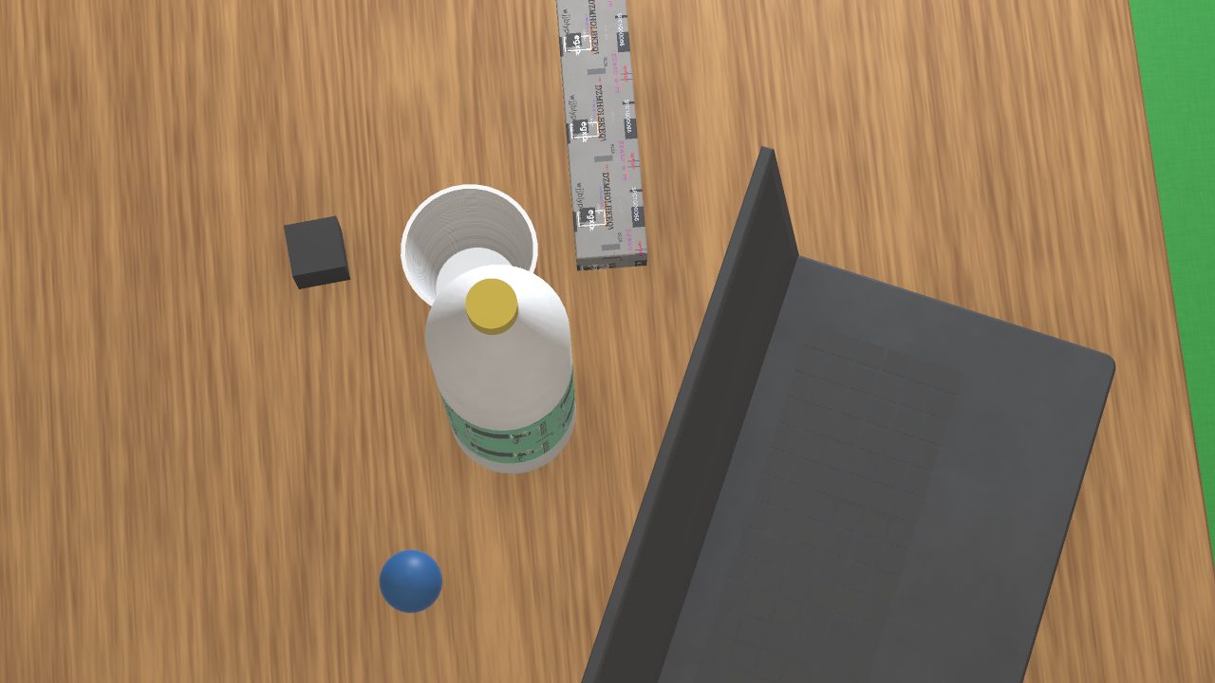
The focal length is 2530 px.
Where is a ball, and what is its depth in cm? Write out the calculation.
Pixel: (410, 581)
Edges: (410, 549), (410, 612)
Apparent span = 612 - 549 = 63 px
Physical span ≈ 4.2 cm
Depth = focal length · physical span / apparent span = 2530 · 4.2 / 63 = 168.7 cm
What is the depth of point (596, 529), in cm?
173.8
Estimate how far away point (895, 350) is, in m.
1.754
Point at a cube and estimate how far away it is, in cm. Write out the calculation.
Pixel: (317, 252)
Edges: (310, 220), (322, 283)
Apparent span = √((322 - 310)² + (283 - 220)²) = 64 px
Physical span ≈ 4.5 cm
Depth = focal length · physical span / apparent span = 2530 · 4.5 / 64 = 177.9 cm
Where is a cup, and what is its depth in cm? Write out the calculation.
Pixel: (464, 237)
Edges: (402, 260), (528, 217)
Apparent span = √((528 - 402)² + (260 - 217)²) = 133 px
Physical span ≈ 8.9 cm
Depth = focal length · physical span / apparent span = 2530 · 8.9 / 133 = 169.3 cm
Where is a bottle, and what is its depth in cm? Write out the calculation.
Pixel: (503, 367)
Edges: (439, 389), (571, 348)
Apparent span = √((571 - 439)² + (389 - 348)²) = 138 px
Physical span ≈ 8.3 cm
Depth = focal length · physical span / apparent span = 2530 · 8.3 / 138 = 152.2 cm
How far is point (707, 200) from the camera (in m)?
1.792
